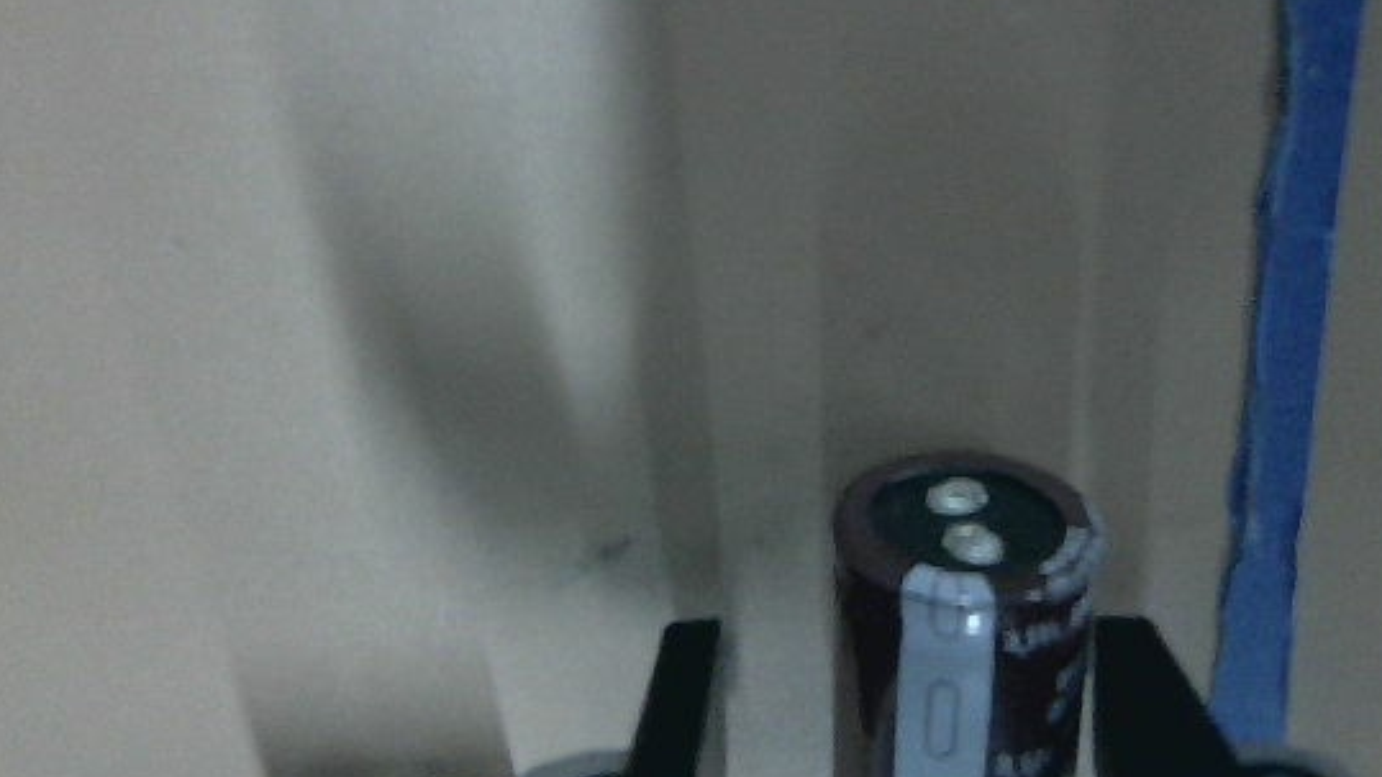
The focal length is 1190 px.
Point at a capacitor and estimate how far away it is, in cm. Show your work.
Pixel: (967, 552)
Edges: (837, 661), (1088, 661)
Span in the image = 1088 − 837 = 251 px
True span ≈ 2.8 cm
Distance = focal length × true span ÷ span in the image = 1190 × 2.8 ÷ 251 = 13.3 cm
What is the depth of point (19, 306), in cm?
14.5
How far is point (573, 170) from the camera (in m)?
0.14
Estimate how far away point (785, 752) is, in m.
0.17
